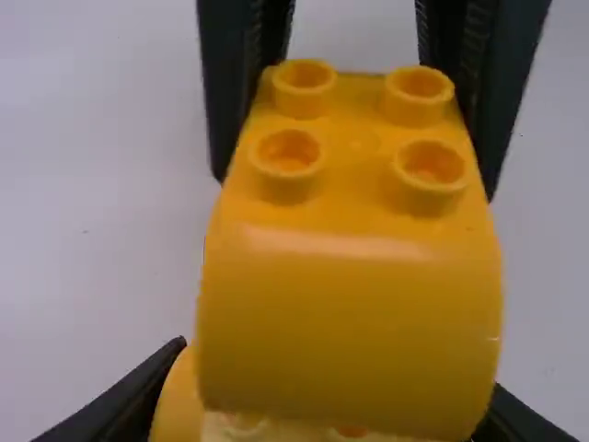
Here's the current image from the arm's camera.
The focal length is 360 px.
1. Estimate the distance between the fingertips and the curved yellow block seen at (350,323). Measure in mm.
62 mm
